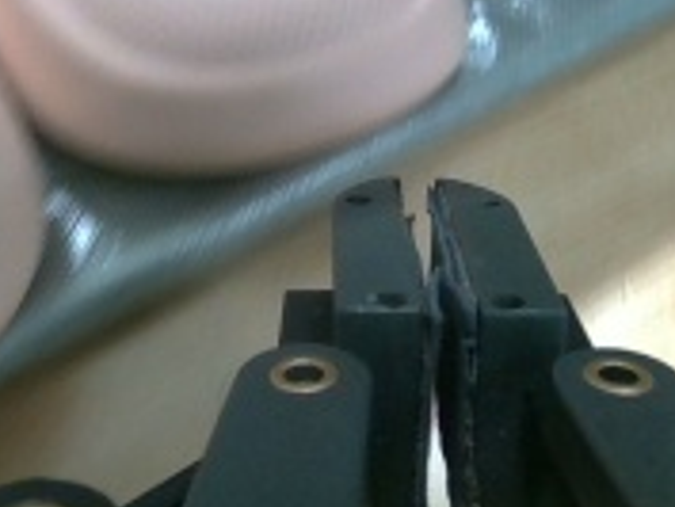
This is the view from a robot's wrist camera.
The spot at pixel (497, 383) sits 8cm from the camera.
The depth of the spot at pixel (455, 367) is 8cm.
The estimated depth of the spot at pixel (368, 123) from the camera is 15cm.
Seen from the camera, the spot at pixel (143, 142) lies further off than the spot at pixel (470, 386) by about 6cm.
